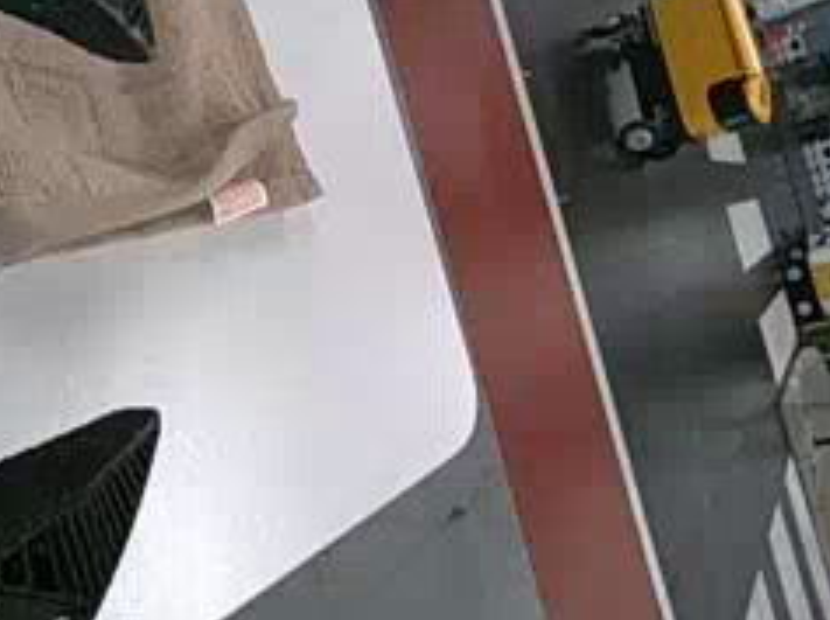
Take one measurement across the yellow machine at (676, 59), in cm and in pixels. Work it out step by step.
True span ≈ 74.2 cm
Edge pixels: (656, 0), (704, 139)
Span in pixels = √((704 − 656)² + (139 − 0)²) = 147 px
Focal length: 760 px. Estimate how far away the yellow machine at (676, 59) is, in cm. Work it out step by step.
Distance from the camera = focal length × true span / span in pixels = 760 × 74.2 / 147 = 383.6 cm
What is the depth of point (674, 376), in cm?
376.6
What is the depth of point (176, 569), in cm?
27.0
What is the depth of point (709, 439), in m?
3.993
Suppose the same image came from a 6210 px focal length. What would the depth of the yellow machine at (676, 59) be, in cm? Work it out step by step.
Distance from the camera = focal length × true span / span in pixels = 6210 × 74.2 / 147 = 3134.6 cm
